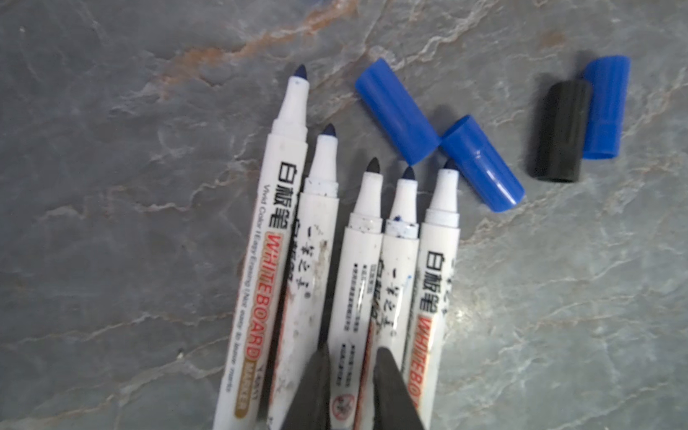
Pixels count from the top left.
**How far is the surface at (x=652, y=278) from where the picture was taken in centimeters? Digits only.**
12

**How far away does the surface at (x=384, y=99) sit from the point where this was shot in centimeters? Digits only.**
10

**The surface at (x=244, y=136) is how far from the camera in centimeters? Digits only.**
10

**What's the camera's distance to the surface at (x=273, y=418) in centimeters? Digits only.**
10

**Between the surface at (x=142, y=47) and the surface at (x=652, y=278), what's the distance in centimeters? Digits only.**
22

